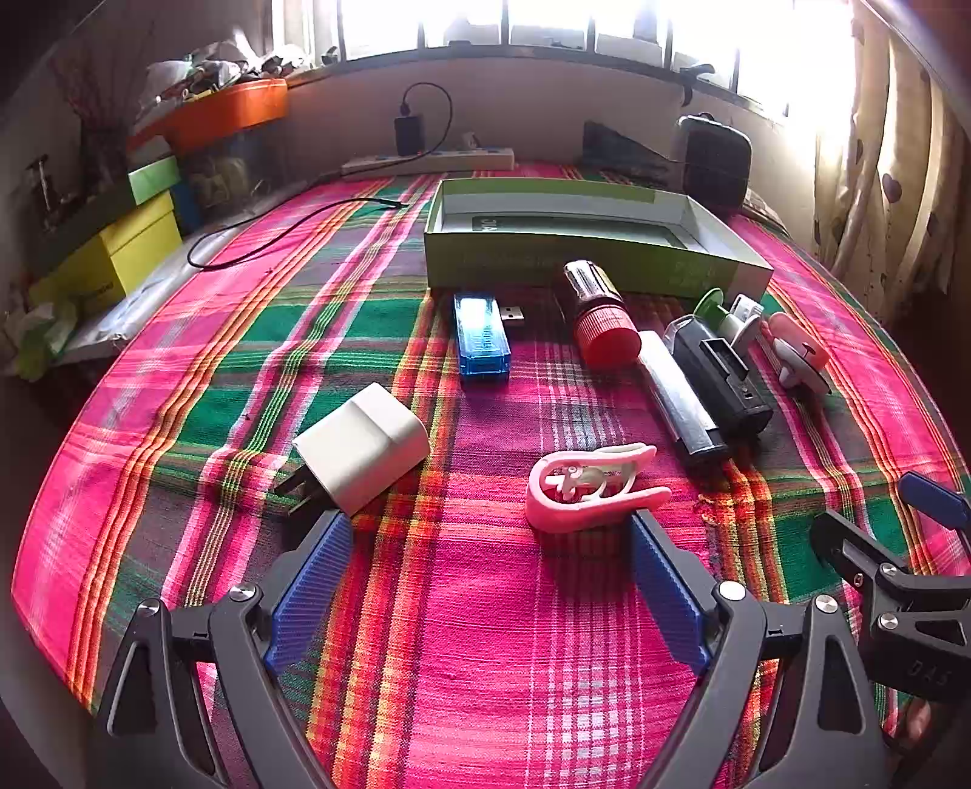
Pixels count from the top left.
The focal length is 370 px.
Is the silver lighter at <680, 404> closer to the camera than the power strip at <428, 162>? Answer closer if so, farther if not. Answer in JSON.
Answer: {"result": "closer"}
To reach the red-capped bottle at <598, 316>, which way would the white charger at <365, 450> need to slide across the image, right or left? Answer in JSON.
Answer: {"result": "right"}
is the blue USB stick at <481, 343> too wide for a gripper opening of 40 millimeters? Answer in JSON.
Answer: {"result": false}
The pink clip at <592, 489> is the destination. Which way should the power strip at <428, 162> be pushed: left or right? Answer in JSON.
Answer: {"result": "right"}
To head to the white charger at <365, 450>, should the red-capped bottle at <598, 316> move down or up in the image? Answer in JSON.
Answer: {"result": "down"}
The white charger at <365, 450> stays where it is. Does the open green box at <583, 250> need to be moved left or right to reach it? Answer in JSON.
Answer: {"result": "left"}
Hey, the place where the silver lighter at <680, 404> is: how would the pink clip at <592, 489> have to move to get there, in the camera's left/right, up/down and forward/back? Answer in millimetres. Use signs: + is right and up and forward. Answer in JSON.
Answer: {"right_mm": 48, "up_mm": 28, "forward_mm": 27}
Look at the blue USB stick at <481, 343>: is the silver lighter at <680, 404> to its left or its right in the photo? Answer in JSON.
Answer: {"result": "right"}
